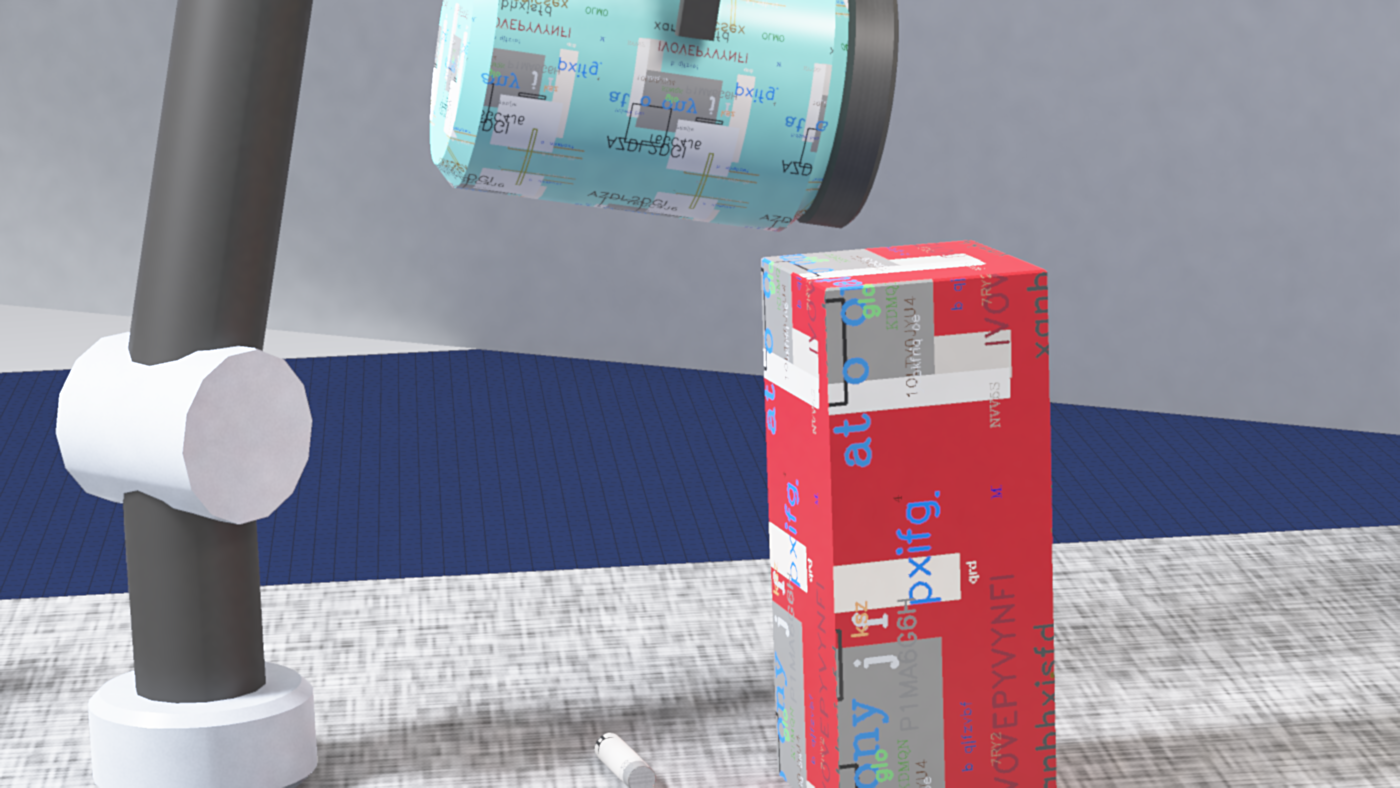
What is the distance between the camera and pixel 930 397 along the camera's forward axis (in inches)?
50.28

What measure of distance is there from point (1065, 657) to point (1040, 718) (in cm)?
19.6

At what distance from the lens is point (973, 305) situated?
127.6cm

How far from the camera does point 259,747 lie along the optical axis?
1348 mm

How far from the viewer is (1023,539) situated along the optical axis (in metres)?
1.296

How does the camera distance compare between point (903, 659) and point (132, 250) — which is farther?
point (132, 250)

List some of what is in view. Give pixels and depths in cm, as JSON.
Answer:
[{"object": "box", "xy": [910, 517], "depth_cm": 128.3}]

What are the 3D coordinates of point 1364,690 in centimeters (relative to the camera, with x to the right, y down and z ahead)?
(25.0, 11.1, 144.3)

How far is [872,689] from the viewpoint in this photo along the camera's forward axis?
129.0cm

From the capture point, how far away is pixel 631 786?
1.345 m

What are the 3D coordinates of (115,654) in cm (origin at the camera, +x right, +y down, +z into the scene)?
(-23.7, 10.6, 156.0)

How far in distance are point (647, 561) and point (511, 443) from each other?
73.5 centimetres

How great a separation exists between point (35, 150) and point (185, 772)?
5216 millimetres

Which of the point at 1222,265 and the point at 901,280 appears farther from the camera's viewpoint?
the point at 1222,265

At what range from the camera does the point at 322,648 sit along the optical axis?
5.110 feet

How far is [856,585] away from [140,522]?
25.7cm

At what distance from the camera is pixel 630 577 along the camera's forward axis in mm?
1656

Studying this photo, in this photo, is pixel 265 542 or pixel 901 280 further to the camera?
pixel 265 542
